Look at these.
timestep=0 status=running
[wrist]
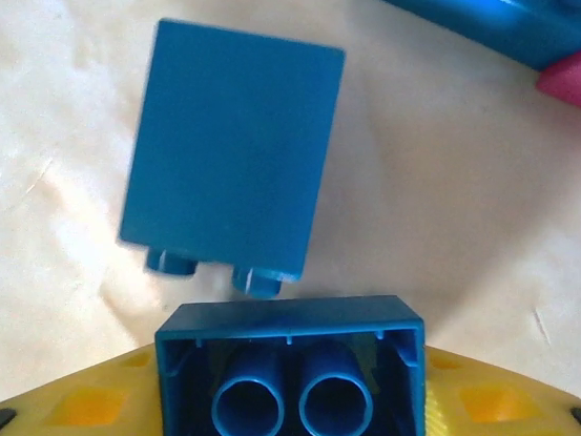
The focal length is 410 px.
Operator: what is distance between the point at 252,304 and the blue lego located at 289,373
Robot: 1.7 cm
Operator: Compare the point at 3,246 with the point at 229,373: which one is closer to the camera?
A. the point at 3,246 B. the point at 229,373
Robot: B
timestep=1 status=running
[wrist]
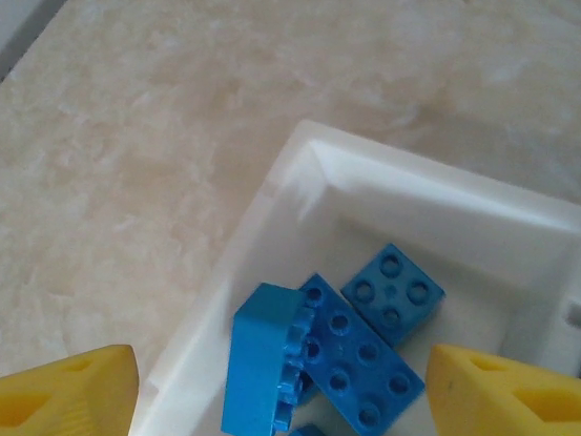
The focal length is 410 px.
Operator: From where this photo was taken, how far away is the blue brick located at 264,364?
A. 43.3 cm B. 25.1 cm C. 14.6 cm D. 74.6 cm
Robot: C
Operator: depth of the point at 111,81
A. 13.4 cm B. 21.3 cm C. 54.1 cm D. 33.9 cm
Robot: D
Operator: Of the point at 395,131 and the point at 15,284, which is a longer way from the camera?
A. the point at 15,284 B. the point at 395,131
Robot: A
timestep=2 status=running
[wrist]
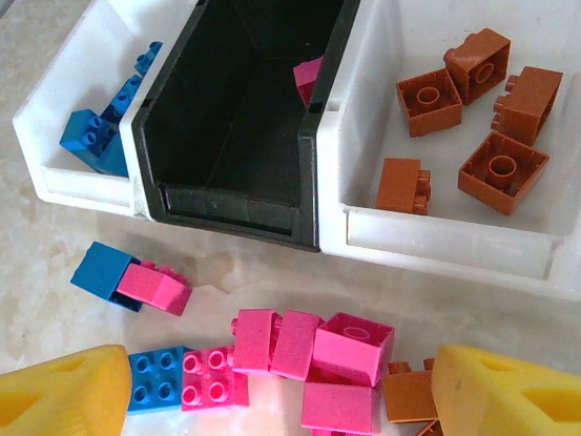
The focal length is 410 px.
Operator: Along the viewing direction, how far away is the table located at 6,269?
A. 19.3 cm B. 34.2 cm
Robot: B
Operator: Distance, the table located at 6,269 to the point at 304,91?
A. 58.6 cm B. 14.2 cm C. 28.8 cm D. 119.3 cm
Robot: C
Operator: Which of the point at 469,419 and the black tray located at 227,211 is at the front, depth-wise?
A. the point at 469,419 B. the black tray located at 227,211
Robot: A
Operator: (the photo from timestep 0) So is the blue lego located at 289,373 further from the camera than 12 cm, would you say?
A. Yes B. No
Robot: B
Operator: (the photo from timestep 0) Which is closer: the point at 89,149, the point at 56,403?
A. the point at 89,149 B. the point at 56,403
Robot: B
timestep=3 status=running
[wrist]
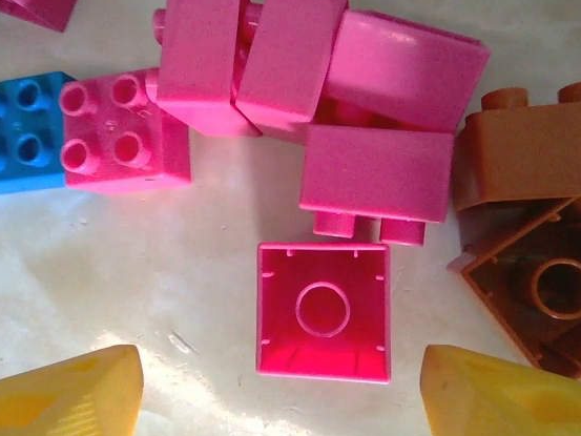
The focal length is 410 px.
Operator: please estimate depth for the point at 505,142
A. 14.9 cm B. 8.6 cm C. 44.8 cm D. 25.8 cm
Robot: B
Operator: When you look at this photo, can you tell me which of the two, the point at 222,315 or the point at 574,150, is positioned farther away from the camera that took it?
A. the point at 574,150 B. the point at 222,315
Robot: B
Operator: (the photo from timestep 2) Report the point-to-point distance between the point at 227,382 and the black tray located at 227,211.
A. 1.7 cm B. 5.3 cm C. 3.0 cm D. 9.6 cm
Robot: D
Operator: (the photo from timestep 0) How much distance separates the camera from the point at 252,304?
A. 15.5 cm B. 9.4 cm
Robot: B
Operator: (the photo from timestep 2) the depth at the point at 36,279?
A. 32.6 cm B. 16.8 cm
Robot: A
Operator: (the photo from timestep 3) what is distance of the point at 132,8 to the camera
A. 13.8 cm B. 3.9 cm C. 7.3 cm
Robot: A
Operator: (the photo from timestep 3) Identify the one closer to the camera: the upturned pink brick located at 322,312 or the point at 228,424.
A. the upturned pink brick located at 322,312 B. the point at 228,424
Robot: A
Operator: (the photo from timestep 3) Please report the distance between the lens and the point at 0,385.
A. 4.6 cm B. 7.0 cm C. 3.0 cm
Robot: B
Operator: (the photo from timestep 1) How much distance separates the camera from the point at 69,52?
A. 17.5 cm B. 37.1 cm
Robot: B
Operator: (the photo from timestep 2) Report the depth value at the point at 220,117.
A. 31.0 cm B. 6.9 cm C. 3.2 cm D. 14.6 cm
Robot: A
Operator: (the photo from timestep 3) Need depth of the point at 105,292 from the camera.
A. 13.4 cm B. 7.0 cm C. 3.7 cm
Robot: A
